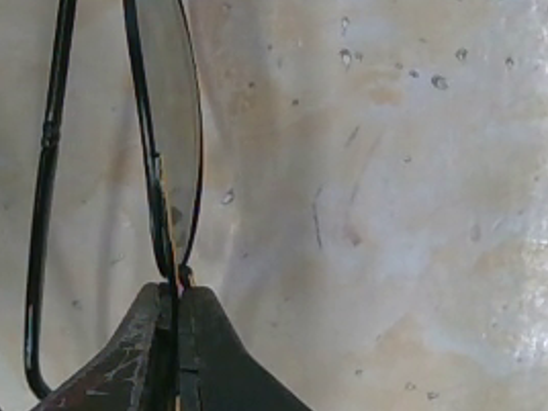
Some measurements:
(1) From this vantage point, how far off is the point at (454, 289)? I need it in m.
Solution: about 0.193 m
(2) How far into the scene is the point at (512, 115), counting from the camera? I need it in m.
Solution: about 0.181 m
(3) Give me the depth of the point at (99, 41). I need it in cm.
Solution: about 18.7 cm
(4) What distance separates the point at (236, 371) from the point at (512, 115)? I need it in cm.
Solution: about 10.7 cm
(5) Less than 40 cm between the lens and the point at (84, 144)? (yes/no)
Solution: yes
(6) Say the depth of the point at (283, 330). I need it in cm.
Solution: about 20.0 cm
